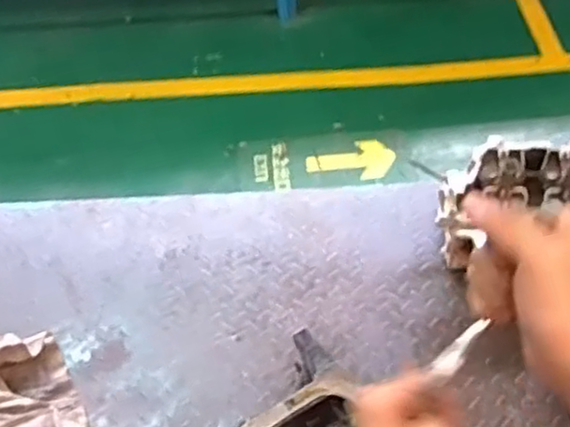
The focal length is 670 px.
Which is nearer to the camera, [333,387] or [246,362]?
[333,387]

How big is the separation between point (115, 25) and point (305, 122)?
92.4 cm

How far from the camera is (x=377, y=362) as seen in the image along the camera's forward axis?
1.030 metres

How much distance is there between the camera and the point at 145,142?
224.3 centimetres

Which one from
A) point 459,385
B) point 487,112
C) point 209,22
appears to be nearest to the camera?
point 459,385

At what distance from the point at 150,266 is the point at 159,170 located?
3.411 feet

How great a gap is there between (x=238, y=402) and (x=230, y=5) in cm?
197.6

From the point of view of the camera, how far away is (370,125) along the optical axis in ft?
7.680

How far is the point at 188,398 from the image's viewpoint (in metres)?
1.030

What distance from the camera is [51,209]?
127.5 cm

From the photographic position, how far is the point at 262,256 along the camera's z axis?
1182 mm

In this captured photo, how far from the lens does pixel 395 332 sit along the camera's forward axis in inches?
41.33

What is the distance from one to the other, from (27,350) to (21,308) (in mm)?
124

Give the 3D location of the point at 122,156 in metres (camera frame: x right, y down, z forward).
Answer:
(-0.504, -0.171, 2.236)

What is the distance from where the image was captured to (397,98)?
7.740ft

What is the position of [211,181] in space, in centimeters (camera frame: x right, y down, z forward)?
(-22.1, -9.5, 216.5)

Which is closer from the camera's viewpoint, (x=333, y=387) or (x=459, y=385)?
(x=333, y=387)

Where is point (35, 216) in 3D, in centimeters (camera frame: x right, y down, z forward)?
(-44.0, 1.1, 127.0)

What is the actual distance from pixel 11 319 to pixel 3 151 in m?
1.419

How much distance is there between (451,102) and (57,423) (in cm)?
176.4

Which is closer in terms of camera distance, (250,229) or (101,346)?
(101,346)

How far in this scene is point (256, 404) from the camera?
3.305ft

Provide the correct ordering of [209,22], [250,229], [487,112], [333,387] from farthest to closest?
[209,22], [487,112], [250,229], [333,387]
